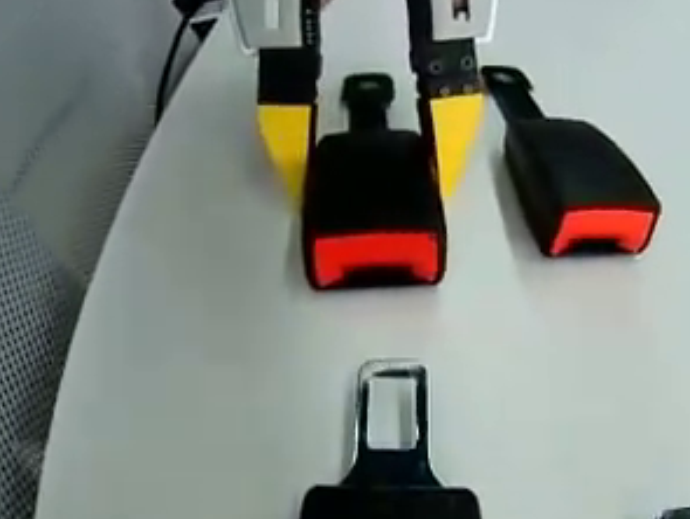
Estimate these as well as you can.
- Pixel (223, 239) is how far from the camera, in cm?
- The camera is 21.0 cm from pixel (223, 239).
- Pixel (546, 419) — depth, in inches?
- Looks like 5.8 in.
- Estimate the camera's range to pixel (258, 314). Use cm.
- About 18.2 cm.
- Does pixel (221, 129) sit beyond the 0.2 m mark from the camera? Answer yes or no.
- yes
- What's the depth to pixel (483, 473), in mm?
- The camera is 136 mm from pixel (483, 473).
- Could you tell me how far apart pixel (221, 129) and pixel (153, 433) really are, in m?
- Roughly 0.178 m in a straight line.
